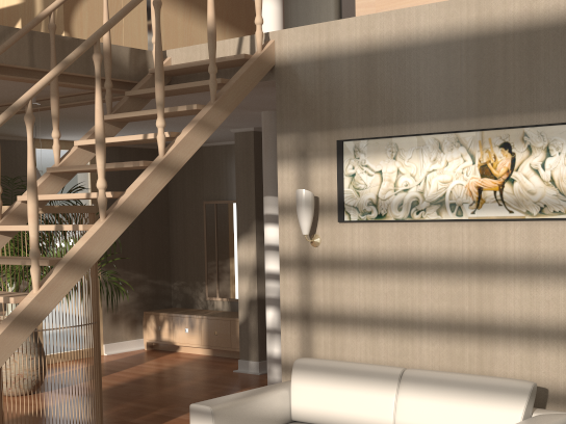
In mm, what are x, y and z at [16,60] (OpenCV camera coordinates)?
(-1591, -898, 5666)

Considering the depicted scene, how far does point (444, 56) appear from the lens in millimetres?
5078

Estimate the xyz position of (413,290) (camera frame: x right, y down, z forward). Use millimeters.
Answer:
(743, 447, 5209)

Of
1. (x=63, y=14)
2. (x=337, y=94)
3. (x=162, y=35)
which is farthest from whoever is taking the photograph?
(x=162, y=35)

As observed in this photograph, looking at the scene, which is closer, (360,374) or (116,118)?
(360,374)

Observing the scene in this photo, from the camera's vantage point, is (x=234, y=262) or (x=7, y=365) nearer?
(x=7, y=365)

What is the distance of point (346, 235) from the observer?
5505mm

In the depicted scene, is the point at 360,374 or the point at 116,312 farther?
the point at 116,312

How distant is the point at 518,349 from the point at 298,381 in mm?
1236

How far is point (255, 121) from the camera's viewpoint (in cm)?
836

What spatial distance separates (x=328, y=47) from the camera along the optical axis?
5584mm

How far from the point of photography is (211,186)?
427 inches

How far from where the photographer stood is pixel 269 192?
24.8 ft

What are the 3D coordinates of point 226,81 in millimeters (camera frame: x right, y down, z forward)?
(-336, -776, 5609)

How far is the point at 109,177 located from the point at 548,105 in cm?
681

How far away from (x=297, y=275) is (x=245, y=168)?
3.45 m

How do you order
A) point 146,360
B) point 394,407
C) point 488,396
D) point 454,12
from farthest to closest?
point 146,360, point 454,12, point 394,407, point 488,396

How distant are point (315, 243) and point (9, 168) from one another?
199 inches

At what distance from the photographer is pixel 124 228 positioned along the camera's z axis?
16.0 feet

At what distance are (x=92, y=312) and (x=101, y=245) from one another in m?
1.51

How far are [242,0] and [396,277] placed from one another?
430 cm

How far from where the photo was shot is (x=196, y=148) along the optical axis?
17.4ft

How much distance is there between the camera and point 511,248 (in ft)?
15.8
